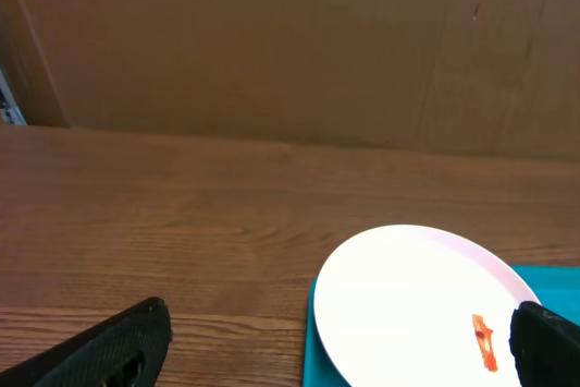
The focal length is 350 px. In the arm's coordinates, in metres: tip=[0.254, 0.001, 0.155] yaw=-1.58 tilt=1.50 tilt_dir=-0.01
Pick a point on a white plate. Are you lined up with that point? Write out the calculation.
White plate: at (408, 278)
Going straight down, the gripper lands: below the image
Gap right in the image ≈ 0.074 m
Gap up in the image ≈ 0.176 m
Image right, in the arm's axes = (cos(yaw), sin(yaw)) = (cos(-1.58), sin(-1.58)) = (-0.009, -1.000)
Image up, in the arm's axes = (-sin(yaw), cos(yaw)) = (1.000, -0.009)
Move = gap right * image right + gap up * image up = 0.074 * (-0.009, -1.000) + 0.176 * (1.000, -0.009) = (0.175, -0.076) m
Target = tip + move = (0.254, 0.001) + (0.175, -0.076) = (0.429, -0.075) m
Length of the move = sqrt(0.175^2 + (-0.076)^2) = 0.191 m
Lined up (within 0.02 m)? 0.191 >= 0.02, so no
